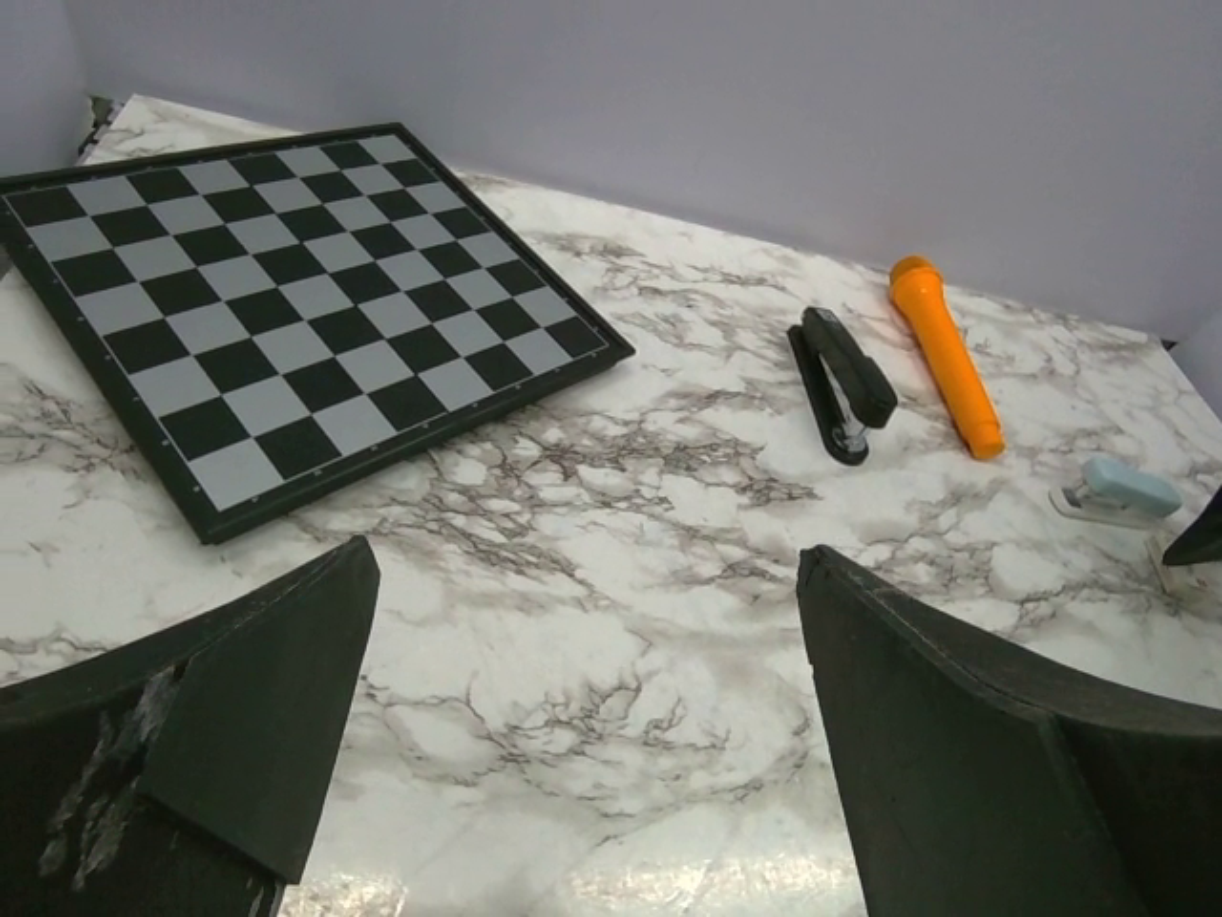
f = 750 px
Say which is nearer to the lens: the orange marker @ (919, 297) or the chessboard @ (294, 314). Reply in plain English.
In the depth comparison of the orange marker @ (919, 297) and the chessboard @ (294, 314), the closer one is the chessboard.
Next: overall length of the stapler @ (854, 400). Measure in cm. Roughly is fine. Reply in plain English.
Measured end to end, the stapler @ (854, 400) is approximately 13cm.
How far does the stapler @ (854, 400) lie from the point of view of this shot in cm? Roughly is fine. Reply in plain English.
The range from the camera to the stapler @ (854, 400) is 56cm.
